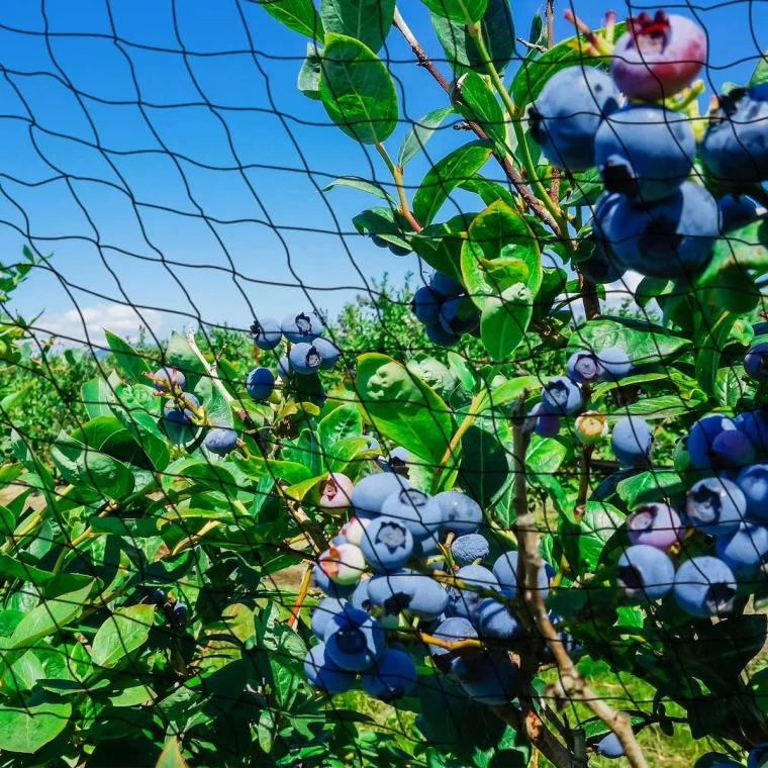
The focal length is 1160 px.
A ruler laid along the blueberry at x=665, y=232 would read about 16 mm.
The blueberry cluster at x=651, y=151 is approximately 38 mm in width.
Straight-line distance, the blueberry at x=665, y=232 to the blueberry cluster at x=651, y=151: 12 mm.
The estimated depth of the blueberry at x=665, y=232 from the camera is 169 mm.
